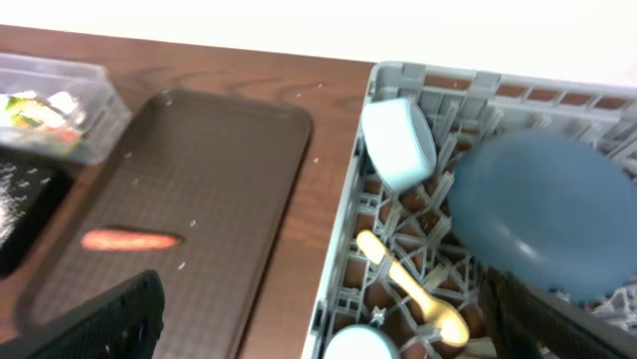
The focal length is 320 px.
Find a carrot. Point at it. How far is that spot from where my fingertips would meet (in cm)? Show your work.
Where the fingertips would meet: pixel (314, 296), depth ≈ 9.5 cm
Carrot: pixel (103, 239), depth ≈ 42.8 cm
Forward = object depth − fingertip depth = 42.8 − 9.5 = 33.3 cm
Right of the fingertips ≈ -28.4 cm
Down from the fingertips ≈ 4.8 cm
Distance = √(forward² + right² + down²) = √(33.3² + (-28.4)² + 4.8²) = 44.0 cm
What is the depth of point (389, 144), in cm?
35.5
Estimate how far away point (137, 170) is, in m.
0.506
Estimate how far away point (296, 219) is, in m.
0.445
